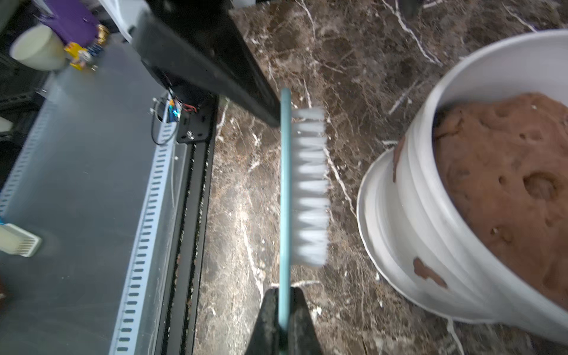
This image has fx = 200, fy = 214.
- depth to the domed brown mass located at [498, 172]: 17 centimeters
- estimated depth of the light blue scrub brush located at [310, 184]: 8 centimeters
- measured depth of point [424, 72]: 37 centimeters
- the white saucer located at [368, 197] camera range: 29 centimeters
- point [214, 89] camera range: 11 centimeters
